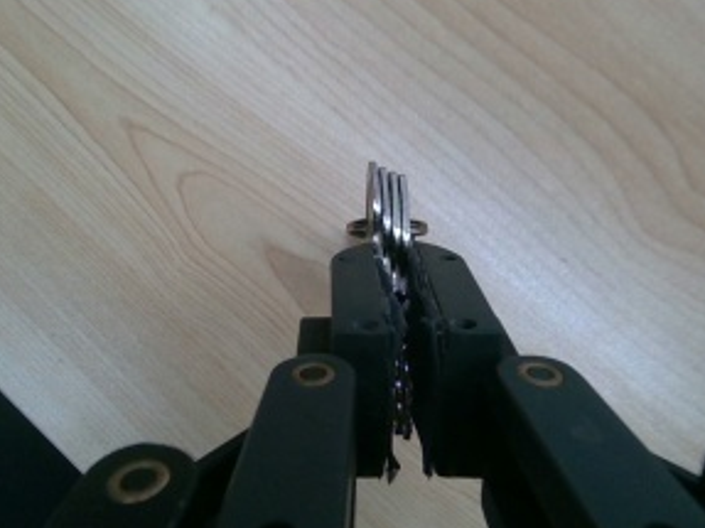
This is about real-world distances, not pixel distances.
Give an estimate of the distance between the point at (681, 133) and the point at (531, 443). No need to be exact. Best guess: 0.19 m.
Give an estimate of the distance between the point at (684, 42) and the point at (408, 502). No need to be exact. Best guess: 0.20 m.
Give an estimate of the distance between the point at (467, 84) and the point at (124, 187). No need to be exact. Best guess: 0.13 m.
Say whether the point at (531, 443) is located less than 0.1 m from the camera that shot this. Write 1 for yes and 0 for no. 1
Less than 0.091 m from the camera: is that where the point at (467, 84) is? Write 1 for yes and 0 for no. 0
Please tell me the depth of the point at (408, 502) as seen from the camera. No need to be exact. Close to 0.18 m.
